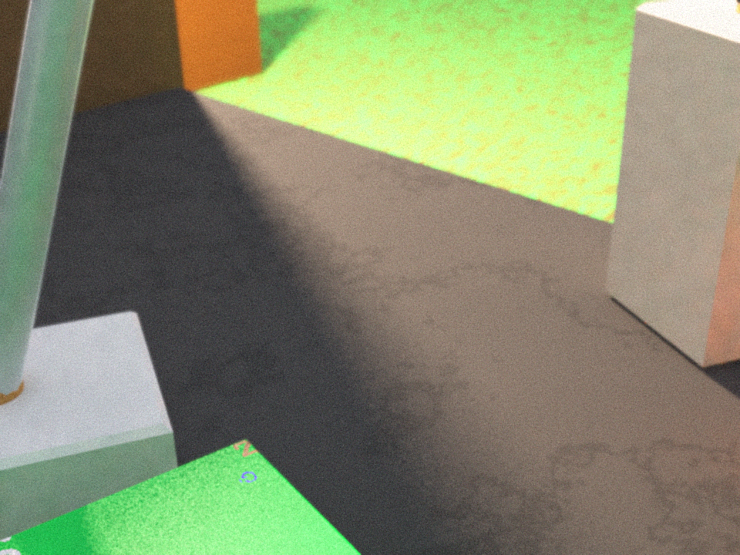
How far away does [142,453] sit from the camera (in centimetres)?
24.4

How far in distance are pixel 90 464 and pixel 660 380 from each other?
17.8cm

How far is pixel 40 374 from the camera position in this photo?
266 millimetres

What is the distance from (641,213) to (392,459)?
0.126 m

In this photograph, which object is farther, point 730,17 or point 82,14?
point 730,17

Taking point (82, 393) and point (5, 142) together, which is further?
point (5, 142)

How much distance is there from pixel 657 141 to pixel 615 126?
2209 mm

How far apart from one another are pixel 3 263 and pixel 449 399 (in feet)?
0.458

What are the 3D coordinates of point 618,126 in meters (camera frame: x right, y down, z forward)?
(0.634, -0.384, 2.429)

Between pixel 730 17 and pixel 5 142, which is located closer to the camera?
pixel 730 17

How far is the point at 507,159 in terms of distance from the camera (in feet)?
7.322

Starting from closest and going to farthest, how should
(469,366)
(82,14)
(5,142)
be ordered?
(82,14) → (469,366) → (5,142)

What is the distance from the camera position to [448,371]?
31.4 centimetres

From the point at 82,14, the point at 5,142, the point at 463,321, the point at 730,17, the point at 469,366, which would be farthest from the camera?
the point at 5,142

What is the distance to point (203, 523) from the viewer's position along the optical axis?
7.57 inches

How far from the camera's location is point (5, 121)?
0.559 m

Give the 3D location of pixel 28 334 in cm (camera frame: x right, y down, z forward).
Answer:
(-8.8, 1.5, 24.5)

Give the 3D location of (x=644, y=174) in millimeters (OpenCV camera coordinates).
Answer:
(93, -35, 322)

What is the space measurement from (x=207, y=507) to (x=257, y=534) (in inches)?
0.54

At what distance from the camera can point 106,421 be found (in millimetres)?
245

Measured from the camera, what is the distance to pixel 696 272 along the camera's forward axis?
11.99 inches

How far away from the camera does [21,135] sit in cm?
21.7
